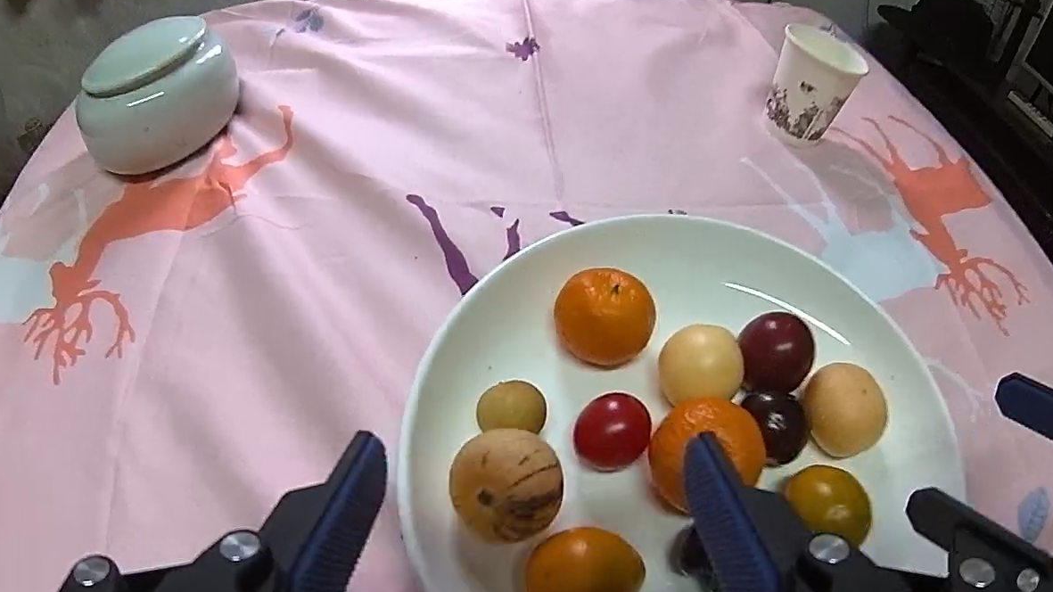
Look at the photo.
> How do I get the pale green lidded jar at <159, 94> to the location of the pink patterned cloth at <221, 311>? Answer in camera directions: left/right, up/down, forward/back.
Right 9.0 cm, then down 14.5 cm, then back 3.5 cm
> Is the striped tan melon at <506, 485> less than 2 cm in width? (Y/N)
N
> Look at the green-yellow fruit at <829, 503>. Is the pale green lidded jar at <159, 94> farther from the camera than that, or closer?
Farther
> If the robot picked up the pink patterned cloth at <221, 311> and carried it to the striped tan melon at <506, 485>, would that object end up farther from the camera or closer to it than where it started?
Closer
> The green-yellow fruit at <829, 503> doesn't move. Which way, right or left, does the pale green lidded jar at <159, 94> need to travel in the image to reach it?
Right
> How do I get the pink patterned cloth at <221, 311> to the location of the paper cup at <811, 97>? Answer in camera directions: left/right, up/down, forward/back.
Right 37.3 cm, then up 15.6 cm, then forward 9.4 cm
> The green-yellow fruit at <829, 503> is the goal: which vertical direction on screen gets the pale green lidded jar at <159, 94> there?
Down
